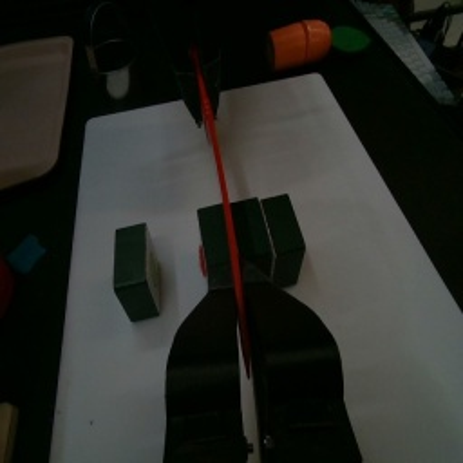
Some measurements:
Could you check which is nearer to the camera, the orange toy at column 301, row 38 or the white cutting board at column 344, row 201?
Looks like the white cutting board.
Give me the longest visible dimension of the orange toy at column 301, row 38. (in cm)
Around 7.9 centimeters long.
